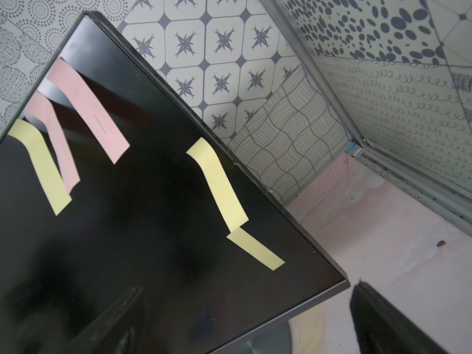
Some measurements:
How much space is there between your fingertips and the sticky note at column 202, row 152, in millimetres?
~116 mm

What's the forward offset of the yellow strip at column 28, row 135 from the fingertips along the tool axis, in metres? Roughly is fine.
~0.10 m

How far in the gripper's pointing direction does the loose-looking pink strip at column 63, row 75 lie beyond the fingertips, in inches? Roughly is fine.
~4 in

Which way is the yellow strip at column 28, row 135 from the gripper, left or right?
left

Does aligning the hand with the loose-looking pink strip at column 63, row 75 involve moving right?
no

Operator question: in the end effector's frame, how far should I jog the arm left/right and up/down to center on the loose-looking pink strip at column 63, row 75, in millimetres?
left: 128 mm, up: 73 mm

